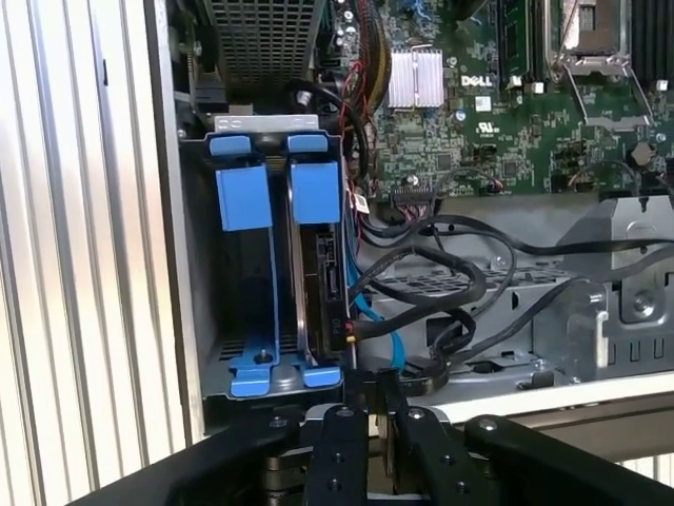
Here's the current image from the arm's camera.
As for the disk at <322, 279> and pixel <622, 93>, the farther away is pixel <622, 93>.
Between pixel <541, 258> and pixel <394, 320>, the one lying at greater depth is pixel <541, 258>.
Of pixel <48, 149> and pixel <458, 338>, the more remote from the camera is pixel <48, 149>.
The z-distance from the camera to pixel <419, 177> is 331 mm.
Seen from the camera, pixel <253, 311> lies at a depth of 315 mm.
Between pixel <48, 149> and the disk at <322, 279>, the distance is 246 mm.
